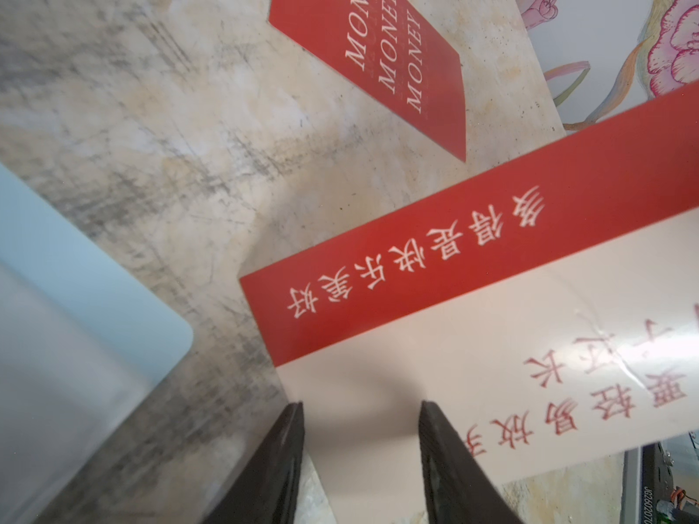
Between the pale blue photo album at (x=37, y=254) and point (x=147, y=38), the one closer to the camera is the pale blue photo album at (x=37, y=254).
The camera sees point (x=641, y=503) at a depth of 287 mm.
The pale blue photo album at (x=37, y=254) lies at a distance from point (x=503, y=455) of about 132 mm.
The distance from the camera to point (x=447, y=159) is 187 mm.
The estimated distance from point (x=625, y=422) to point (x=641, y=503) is 347 mm.
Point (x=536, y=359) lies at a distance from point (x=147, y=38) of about 152 mm.
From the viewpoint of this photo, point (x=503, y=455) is 87 mm away.
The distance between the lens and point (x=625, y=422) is 84 mm.
